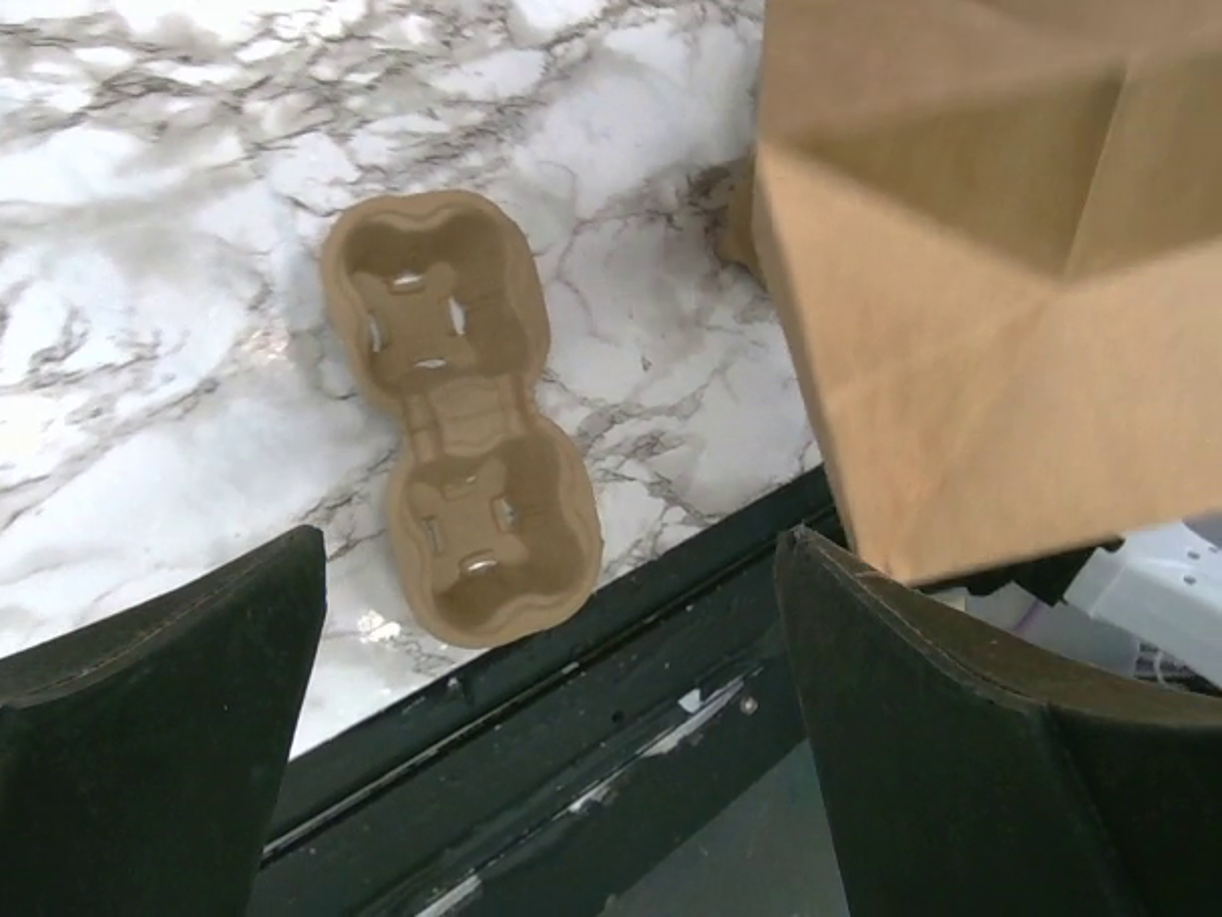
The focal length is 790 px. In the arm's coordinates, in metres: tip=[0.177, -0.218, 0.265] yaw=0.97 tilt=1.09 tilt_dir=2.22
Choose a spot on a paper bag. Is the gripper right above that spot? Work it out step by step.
Paper bag: pixel (987, 204)
Going straight down, the gripper lands at: (288, 543)
Offset right in the image: about 0.074 m
Offset up in the image: about 0.067 m
Image right, in the arm's axes = (cos(yaw), sin(yaw)) = (cos(0.97), sin(0.97)) = (0.565, 0.825)
Image up, in the arm's axes = (-sin(yaw), cos(yaw)) = (-0.825, 0.565)
Move = offset right * image right + offset up * image up = 0.074 * (0.565, 0.825) + 0.067 * (-0.825, 0.565) = (-0.013, 0.099) m
New position = tip + move = (0.177, -0.218) + (-0.013, 0.099) = (0.164, -0.119) m
Distance to move = sqrt((-0.013)^2 + 0.099^2) = 0.100 m
Lined up (within 0.02 m)? 0.100 >= 0.02, so no
